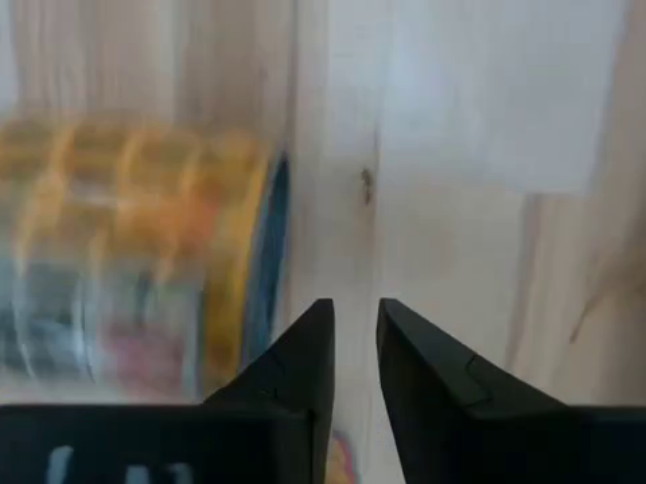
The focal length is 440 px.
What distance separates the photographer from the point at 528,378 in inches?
6.23

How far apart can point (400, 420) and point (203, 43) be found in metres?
0.110

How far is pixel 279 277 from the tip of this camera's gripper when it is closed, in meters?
0.040

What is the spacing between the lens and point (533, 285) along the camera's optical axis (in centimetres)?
15.0

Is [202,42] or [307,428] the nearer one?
[307,428]

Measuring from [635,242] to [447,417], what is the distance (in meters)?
0.126

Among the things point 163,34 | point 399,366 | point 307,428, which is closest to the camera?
point 307,428

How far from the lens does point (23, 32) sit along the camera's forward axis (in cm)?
11.9

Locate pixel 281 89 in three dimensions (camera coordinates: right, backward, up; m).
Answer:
(-0.012, -0.128, 0.045)

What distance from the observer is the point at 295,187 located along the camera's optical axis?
0.135 metres

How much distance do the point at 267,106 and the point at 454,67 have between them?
0.057 metres

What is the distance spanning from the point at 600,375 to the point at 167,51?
0.183 metres

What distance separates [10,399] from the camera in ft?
0.471

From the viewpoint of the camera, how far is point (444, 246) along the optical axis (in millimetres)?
144

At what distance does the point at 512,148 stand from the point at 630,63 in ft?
0.142

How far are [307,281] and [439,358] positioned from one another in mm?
74

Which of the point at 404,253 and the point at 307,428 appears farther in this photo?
the point at 404,253

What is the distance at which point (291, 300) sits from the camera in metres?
0.144

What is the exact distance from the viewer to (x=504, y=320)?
15.2cm

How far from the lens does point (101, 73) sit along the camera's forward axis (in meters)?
0.123

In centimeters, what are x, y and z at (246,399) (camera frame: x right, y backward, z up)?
(-1.1, -6.0, -2.2)

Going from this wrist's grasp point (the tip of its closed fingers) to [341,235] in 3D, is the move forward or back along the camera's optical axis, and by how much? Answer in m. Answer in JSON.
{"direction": "forward", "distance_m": 0.031}

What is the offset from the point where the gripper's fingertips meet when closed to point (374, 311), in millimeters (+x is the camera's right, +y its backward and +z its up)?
(8, -38, -4)

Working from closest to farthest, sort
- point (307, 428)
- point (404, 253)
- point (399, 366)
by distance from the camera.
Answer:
point (307, 428), point (399, 366), point (404, 253)

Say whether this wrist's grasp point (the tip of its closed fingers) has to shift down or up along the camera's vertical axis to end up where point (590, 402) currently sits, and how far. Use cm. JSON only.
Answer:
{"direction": "down", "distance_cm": 4.1}

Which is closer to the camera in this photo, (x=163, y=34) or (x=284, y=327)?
(x=163, y=34)

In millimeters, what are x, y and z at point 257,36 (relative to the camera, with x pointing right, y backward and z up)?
(-19, -124, 58)
